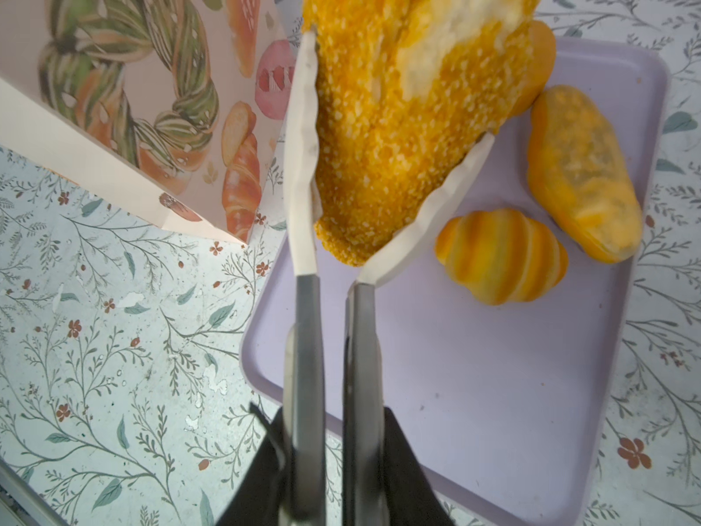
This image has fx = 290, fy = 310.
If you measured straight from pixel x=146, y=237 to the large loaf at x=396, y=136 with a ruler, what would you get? 328 mm
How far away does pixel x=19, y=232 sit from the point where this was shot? 352 mm
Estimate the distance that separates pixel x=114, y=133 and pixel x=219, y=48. 106 mm
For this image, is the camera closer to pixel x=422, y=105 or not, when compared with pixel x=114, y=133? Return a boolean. True
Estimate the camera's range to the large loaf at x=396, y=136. 105 mm
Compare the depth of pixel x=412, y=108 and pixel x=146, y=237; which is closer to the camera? Pixel x=412, y=108
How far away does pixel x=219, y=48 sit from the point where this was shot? 210 mm
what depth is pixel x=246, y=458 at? 250 mm
